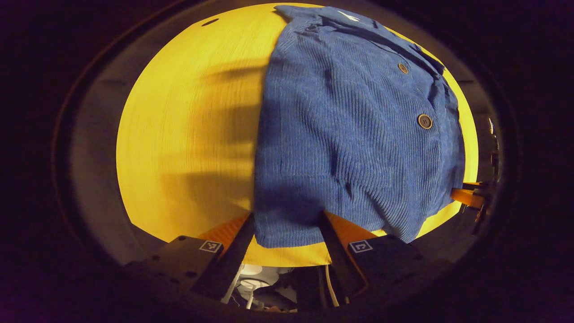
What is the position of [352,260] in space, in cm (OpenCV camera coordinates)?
(3.7, 6.1, 5.7)

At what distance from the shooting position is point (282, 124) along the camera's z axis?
0.467 feet

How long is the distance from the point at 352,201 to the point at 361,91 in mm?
142

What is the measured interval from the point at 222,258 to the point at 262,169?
0.101m

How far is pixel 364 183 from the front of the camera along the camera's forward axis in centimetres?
13.4

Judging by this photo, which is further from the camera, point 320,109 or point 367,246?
point 320,109

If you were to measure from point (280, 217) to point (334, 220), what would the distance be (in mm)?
57

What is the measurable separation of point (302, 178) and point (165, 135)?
216mm

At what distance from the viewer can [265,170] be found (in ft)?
0.473

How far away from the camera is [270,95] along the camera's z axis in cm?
14.2

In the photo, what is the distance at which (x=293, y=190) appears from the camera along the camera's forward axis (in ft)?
0.467

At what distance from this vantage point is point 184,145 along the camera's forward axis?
6.18 inches

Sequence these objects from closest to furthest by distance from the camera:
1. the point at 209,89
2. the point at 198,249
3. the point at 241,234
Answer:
the point at 198,249, the point at 241,234, the point at 209,89

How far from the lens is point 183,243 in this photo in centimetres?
6.5

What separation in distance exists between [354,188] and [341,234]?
2.42 inches

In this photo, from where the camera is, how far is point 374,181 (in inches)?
5.28

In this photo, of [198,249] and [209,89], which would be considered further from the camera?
[209,89]

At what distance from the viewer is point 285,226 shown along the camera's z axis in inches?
5.68

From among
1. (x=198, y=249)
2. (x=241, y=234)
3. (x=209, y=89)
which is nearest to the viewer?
(x=198, y=249)

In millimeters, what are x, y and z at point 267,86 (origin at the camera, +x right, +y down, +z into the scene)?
(-22, -103, 142)

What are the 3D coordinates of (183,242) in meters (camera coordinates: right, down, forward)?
(-0.073, 0.061, 0.066)

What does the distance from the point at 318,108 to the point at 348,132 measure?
4.2cm
